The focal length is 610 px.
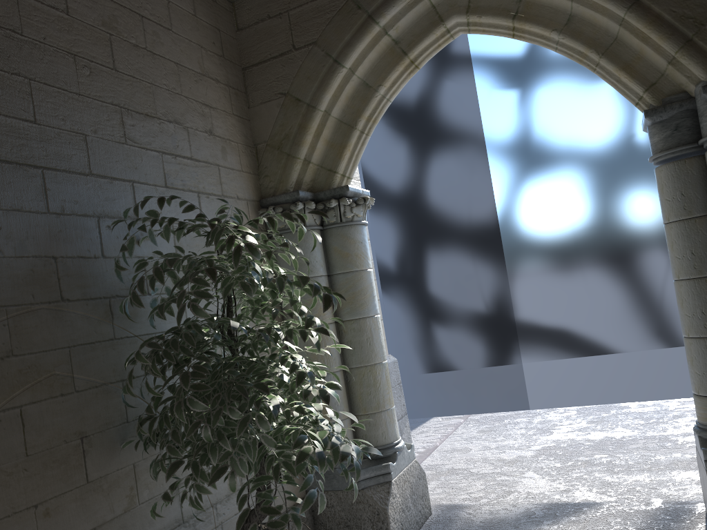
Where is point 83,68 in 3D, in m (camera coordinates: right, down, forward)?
(-0.90, -0.75, 2.04)

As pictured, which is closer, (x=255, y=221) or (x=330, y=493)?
(x=255, y=221)

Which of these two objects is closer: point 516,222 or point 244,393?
point 244,393

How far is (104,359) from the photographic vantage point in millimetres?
1936

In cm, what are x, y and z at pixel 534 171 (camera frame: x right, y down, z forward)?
(125, -85, 424)

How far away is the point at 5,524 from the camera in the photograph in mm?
1563

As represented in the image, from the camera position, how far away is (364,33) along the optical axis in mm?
2704

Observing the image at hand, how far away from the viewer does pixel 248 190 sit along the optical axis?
286 centimetres

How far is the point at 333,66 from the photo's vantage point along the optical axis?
2.77m

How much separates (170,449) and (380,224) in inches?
128

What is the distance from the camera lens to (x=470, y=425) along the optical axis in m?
5.19

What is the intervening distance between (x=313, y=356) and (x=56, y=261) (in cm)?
131

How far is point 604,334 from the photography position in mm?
4104

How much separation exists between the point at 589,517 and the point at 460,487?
0.88m

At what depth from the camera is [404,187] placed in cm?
462

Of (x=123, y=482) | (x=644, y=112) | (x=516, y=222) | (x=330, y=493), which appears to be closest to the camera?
(x=123, y=482)

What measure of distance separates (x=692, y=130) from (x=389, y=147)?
8.49 ft

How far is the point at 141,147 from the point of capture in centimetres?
224

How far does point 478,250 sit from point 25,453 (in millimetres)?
3382

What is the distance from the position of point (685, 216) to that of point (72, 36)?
90.8 inches

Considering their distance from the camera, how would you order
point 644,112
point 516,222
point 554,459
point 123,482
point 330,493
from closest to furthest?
point 123,482
point 644,112
point 330,493
point 554,459
point 516,222

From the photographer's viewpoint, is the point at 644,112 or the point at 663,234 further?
the point at 663,234

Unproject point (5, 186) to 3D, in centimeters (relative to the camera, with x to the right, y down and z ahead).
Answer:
(-97, -30, 171)
